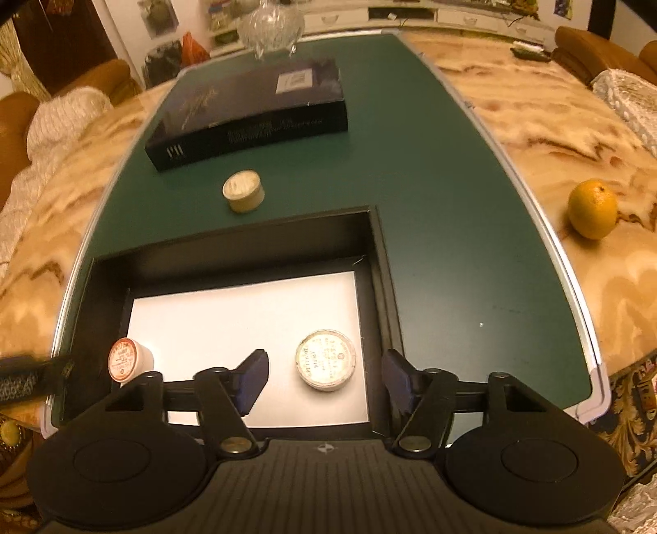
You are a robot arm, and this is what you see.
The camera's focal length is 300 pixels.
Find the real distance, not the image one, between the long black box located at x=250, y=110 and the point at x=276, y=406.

About 327 mm

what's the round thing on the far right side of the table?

It's an orange-yellow fruit that looks like an orange or a lemon.

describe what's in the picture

A black gripper reaches over an open black box with a white bottom holding two small round containers, on a dark green surface atop a marble-patterned table, with a third round container, a closed dark box and a yellow-orange fruit nearby.

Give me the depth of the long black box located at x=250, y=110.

About 325 mm

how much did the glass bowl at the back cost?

Can't tell from a photo.

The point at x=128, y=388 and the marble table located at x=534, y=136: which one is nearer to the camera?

The point at x=128, y=388

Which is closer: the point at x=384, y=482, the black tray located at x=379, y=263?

The point at x=384, y=482

